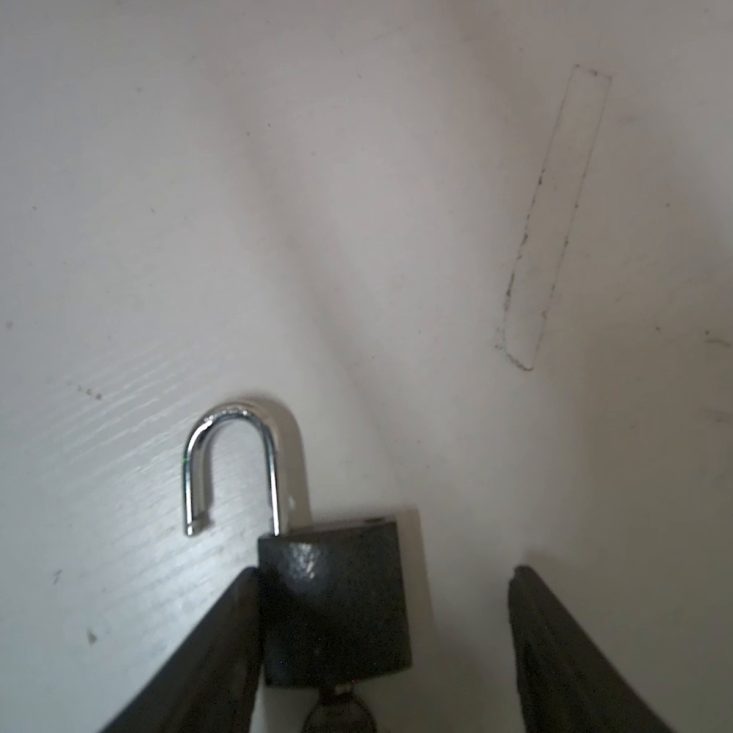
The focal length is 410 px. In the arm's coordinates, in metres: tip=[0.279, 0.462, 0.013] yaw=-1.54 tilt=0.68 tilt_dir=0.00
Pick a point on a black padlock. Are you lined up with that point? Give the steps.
Black padlock: at (334, 609)
Spot straight below the gripper: (385, 590)
Offset right in the image ≈ -0.011 m
Offset up in the image ≈ -0.002 m
Image right, in the arm's axes = (cos(yaw), sin(yaw)) = (cos(-1.54), sin(-1.54)) = (0.031, -1.000)
Image up, in the arm's axes = (-sin(yaw), cos(yaw)) = (1.000, 0.031)
Move = offset right · image right + offset up · image up = -0.011 · (0.031, -1.000) + (-0.002) · (1.000, 0.031) = (-0.002, 0.011) m
Target = tip + move = (0.279, 0.462) + (-0.002, 0.011) = (0.277, 0.473) m
Length of the move = √((-0.002)² + 0.011²) = 0.011 m
Lined up (within 0.02 m)? 0.011 < 0.02, so yes
